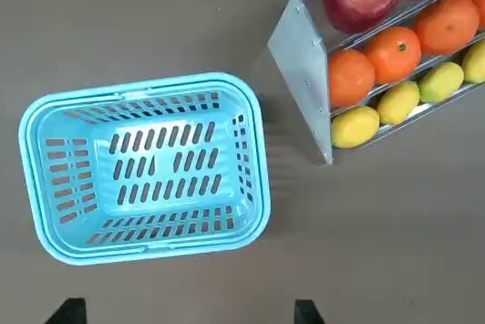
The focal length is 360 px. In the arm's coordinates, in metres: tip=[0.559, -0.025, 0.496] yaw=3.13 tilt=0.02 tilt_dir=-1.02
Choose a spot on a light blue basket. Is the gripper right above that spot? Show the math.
Light blue basket: pixel (142, 90)
Where the gripper would land: (214, 189)
Offset right in the image ~ -0.089 m
Offset up in the image ~ 0.147 m
Image right, in the arm's axes = (cos(yaw), sin(yaw)) = (cos(3.13), sin(3.13)) = (-1.000, 0.012)
Image up, in the arm's axes = (-sin(yaw), cos(yaw)) = (-0.012, -1.000)
Move = offset right * image right + offset up * image up = -0.089 * (-1.000, 0.012) + 0.147 * (-0.012, -1.000) = (0.087, -0.148) m
Target = tip + move = (0.559, -0.025) + (0.087, -0.148) = (0.646, -0.173) m
Distance to move = sqrt(0.087**2 + (-0.148)**2) = 0.172 m
Lined up (within 0.02 m)? 0.172 >= 0.02, so no
